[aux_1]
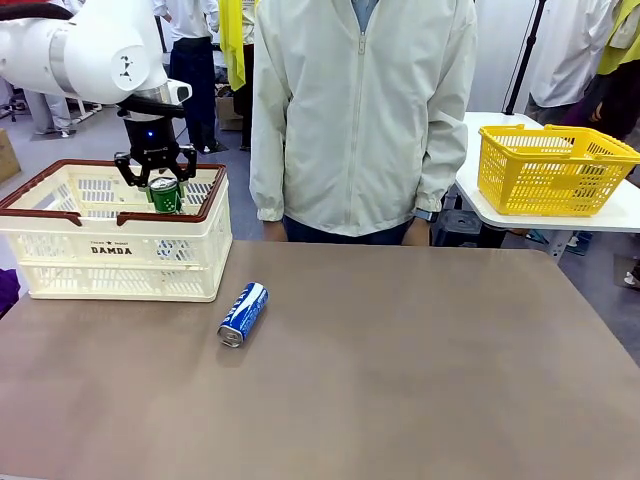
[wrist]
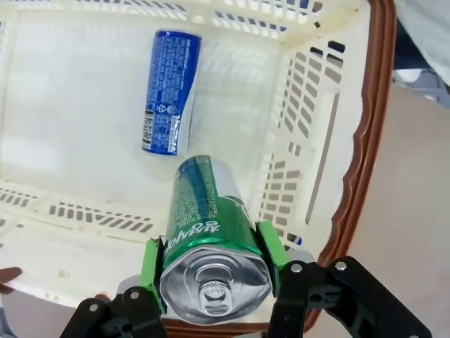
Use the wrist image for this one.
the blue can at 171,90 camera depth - 11.2 inches
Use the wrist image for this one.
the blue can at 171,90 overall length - 5.0 inches
